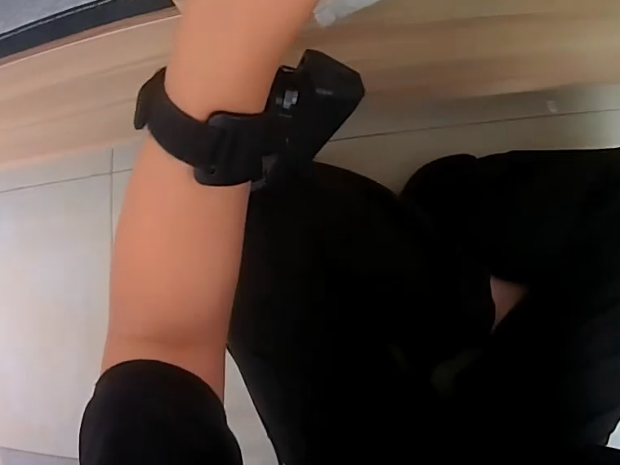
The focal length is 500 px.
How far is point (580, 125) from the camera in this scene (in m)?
0.61

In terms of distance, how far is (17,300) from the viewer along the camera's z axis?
756mm

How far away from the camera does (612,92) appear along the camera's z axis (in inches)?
24.45

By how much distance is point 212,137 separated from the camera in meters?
0.20

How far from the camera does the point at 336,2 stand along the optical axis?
0.28 meters
